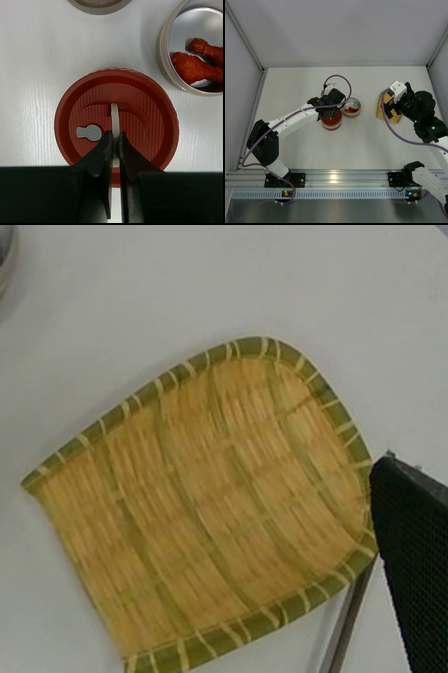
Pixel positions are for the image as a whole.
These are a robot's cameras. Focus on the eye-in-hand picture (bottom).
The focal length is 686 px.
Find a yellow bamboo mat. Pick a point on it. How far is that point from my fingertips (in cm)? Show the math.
Where the fingertips would meet: at (160, 469), depth ~ 14.9 cm
Yellow bamboo mat: at (214, 502), depth ~ 42.9 cm
Ahead = object depth - fingertip depth = 42.9 - 14.9 = 28.0 cm
Right of the fingertips ~ 2.6 cm
Down from the fingertips ~ 5.9 cm
Straight-line distance = sqrt(ahead**2 + right**2 + down**2) = sqrt(28.0**2 + 2.6**2 + 5.9**2) = 28.7 cm
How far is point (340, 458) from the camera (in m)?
0.455
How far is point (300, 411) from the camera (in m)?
0.460
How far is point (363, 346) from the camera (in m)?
0.525
